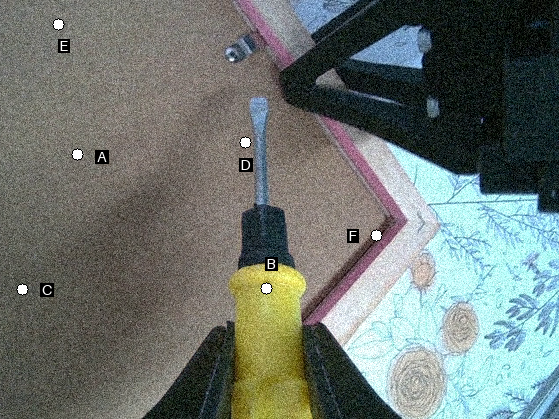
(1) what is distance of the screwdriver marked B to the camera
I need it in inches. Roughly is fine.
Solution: 3 in
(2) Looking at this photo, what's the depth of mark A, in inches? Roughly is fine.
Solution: 5 in
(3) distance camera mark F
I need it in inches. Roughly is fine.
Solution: 7 in
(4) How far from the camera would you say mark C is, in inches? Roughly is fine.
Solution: 5 in
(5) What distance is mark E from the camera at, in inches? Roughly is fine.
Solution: 5 in
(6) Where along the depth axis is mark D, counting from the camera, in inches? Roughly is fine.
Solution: 6 in
